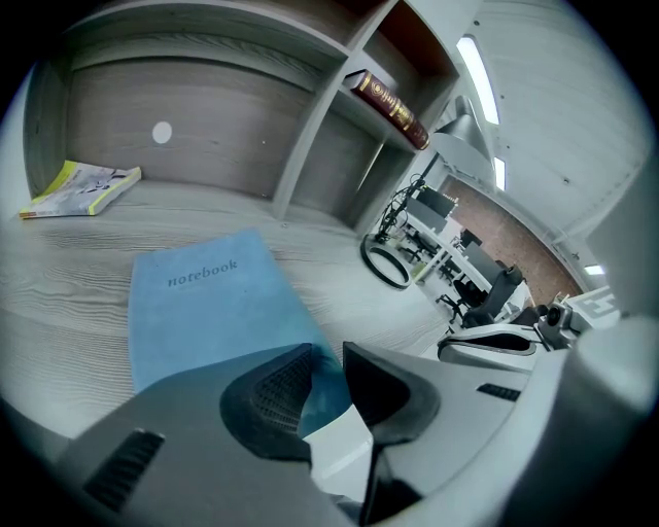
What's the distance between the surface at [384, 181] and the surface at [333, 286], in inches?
Approximately 13.6 in.

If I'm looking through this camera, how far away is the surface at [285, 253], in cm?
Approximately 24.4 cm.

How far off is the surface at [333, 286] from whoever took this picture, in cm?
Approximately 23.5 cm.

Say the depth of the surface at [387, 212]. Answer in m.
Approximately 0.417 m.

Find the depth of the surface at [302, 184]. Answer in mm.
Approximately 413 mm.

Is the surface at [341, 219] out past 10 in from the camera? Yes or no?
Yes.

